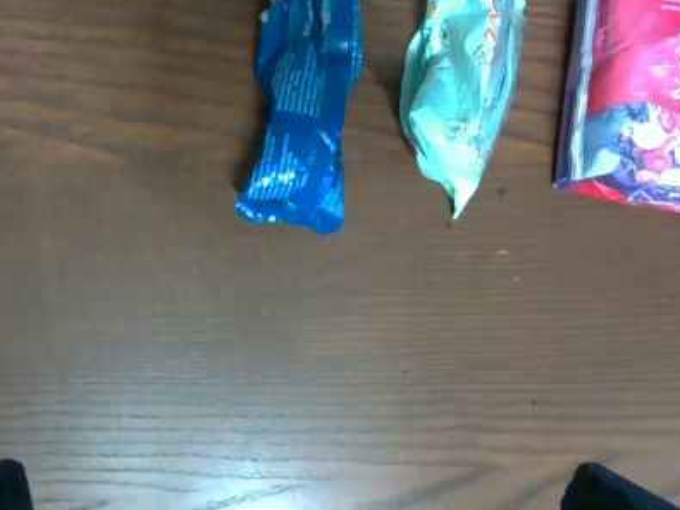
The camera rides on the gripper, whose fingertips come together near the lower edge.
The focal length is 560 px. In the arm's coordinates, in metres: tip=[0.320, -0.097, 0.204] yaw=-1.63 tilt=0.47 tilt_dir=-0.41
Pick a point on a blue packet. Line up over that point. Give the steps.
Blue packet: at (310, 61)
Spot straight below the gripper: (225, 351)
Error right in the picture ≈ 0.038 m
Error up in the picture ≈ 0.147 m
Picture right, in the arm's axes = (cos(yaw), sin(yaw)) = (cos(-1.63), sin(-1.63)) = (-0.059, -0.998)
Picture up, in the arm's axes = (-sin(yaw), cos(yaw)) = (0.998, -0.059)
Move = error right * picture right + error up * picture up = 0.038 * (-0.059, -0.998) + 0.147 * (0.998, -0.059) = (0.144, -0.047) m
Goal = tip + move = (0.320, -0.097) + (0.144, -0.047) = (0.464, -0.144) m
Length of the move = sqrt(0.144^2 + (-0.047)^2) = 0.151 m
Lined up already (within 0.02 m)? 0.151 >= 0.02, so no
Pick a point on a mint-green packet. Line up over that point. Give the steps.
Mint-green packet: at (467, 42)
Spot straight below the gripper: (225, 351)
Error right in the picture ≈ 0.117 m
Error up in the picture ≈ 0.158 m
Picture right, in the arm's axes = (cos(yaw), sin(yaw)) = (cos(-1.63), sin(-1.63)) = (-0.059, -0.998)
Picture up, in the arm's axes = (-sin(yaw), cos(yaw)) = (0.998, -0.059)
Move = error right * picture right + error up * picture up = 0.117 * (-0.059, -0.998) + 0.158 * (0.998, -0.059) = (0.151, -0.126) m
Goal = tip + move = (0.320, -0.097) + (0.151, -0.126) = (0.471, -0.223) m
Length of the move = sqrt(0.151^2 + (-0.126)^2) = 0.197 m
Lined up already (within 0.02 m)? 0.197 >= 0.02, so no
